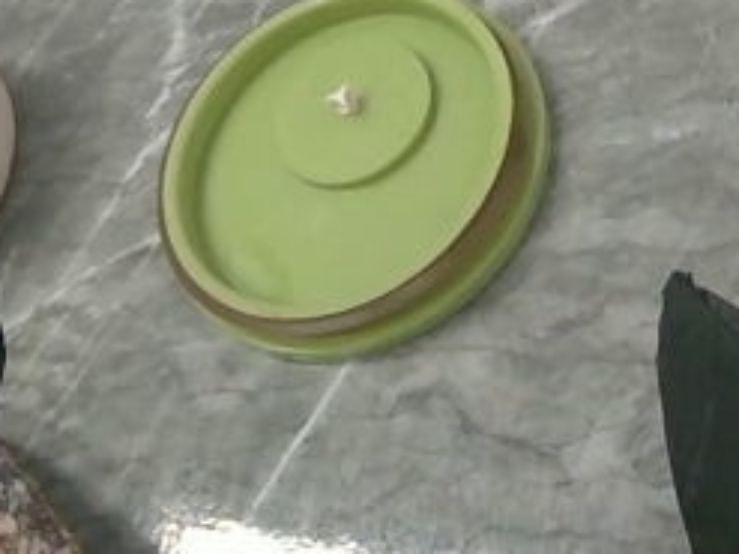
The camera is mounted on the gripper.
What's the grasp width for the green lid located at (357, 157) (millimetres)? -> Somewhere near 106 millimetres.
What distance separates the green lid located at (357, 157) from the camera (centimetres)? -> Looks like 31.7 centimetres.
